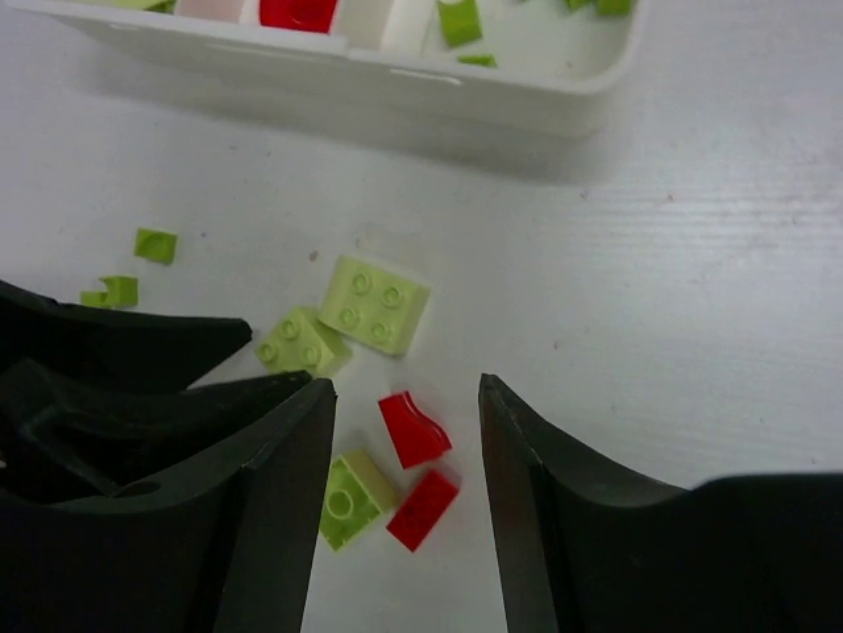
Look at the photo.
If the lime green brick at pixel (153, 244) tows the lime green lego at pixel (376, 306) behind it, which way is the pair heading in the image, left or right?
left
If the lime green brick at pixel (153, 244) tows the lime green lego at pixel (376, 306) behind it, which way is the pair heading in the image, left or right?
left
